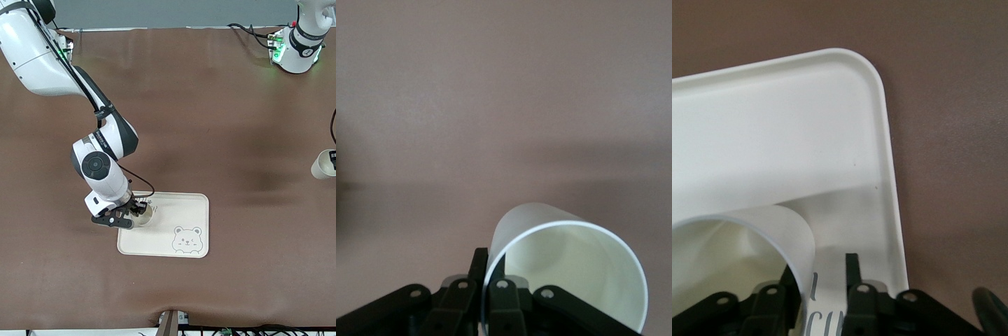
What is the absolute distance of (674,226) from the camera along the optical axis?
0.147 metres

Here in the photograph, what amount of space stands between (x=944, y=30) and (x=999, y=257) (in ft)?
0.509

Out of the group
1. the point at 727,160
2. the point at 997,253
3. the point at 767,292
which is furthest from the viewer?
the point at 727,160

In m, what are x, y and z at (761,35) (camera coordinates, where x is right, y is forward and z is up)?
(-0.057, 0.196, 0.096)

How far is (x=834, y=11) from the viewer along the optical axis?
0.619 ft

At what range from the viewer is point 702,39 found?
202 millimetres

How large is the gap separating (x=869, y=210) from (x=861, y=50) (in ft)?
0.363

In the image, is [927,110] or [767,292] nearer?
[767,292]

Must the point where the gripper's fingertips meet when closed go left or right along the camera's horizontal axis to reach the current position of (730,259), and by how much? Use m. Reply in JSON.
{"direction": "left", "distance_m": 0.065}

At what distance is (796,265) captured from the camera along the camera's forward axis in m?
0.127

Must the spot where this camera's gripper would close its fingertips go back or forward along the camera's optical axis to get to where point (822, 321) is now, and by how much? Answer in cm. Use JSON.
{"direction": "forward", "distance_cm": 2.7}

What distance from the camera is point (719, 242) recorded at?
180 mm

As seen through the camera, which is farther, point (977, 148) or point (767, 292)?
point (977, 148)

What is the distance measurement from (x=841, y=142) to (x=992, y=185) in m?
0.105

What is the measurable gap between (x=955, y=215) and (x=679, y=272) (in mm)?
172

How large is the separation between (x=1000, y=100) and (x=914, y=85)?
0.056m

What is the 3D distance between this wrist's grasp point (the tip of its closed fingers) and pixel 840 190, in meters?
0.052

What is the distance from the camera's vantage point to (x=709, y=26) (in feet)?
0.660

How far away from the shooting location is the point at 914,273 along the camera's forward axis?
0.606 ft

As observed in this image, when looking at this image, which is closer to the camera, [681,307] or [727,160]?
[681,307]

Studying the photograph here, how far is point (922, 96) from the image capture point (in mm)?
182

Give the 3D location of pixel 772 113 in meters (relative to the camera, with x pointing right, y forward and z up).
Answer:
(-0.048, 0.193, 0.039)

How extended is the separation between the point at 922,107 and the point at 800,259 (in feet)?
0.406

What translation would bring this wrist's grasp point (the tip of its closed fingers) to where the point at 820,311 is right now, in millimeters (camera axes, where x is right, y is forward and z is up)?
(-4, 27, -41)

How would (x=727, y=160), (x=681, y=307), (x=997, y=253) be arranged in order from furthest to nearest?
(x=727, y=160), (x=997, y=253), (x=681, y=307)

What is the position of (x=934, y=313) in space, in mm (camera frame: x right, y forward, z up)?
(35, 98, -54)

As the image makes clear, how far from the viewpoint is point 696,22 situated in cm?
20.2
